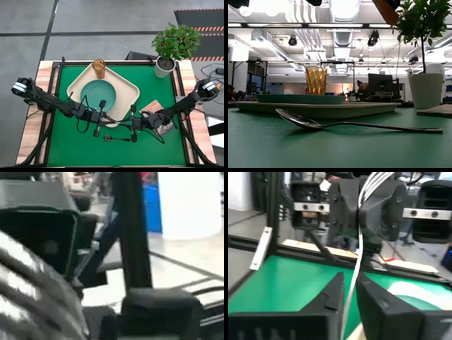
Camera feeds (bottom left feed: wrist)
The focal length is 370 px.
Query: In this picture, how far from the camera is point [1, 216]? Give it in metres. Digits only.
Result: 0.176
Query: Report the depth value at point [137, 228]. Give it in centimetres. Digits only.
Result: 58.7
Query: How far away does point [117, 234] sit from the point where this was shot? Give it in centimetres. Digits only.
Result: 59.7
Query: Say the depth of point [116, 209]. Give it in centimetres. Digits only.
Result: 58.1
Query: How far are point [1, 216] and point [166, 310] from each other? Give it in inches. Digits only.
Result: 3.8
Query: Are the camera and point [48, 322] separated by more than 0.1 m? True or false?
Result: False
